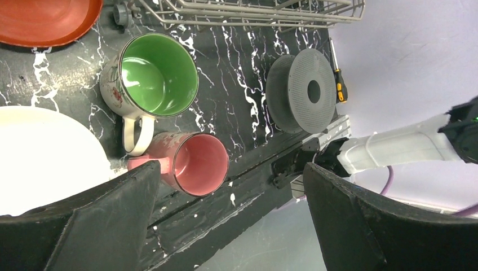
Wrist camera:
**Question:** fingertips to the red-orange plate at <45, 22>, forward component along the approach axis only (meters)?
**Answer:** 0.225 m

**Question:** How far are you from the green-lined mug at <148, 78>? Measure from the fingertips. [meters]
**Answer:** 0.284 m

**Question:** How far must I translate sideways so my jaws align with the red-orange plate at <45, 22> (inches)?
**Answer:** left: 9.4 in

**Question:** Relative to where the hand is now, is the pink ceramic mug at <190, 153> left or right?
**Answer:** left

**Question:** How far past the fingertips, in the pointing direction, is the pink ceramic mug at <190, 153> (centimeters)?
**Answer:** 16.0 cm

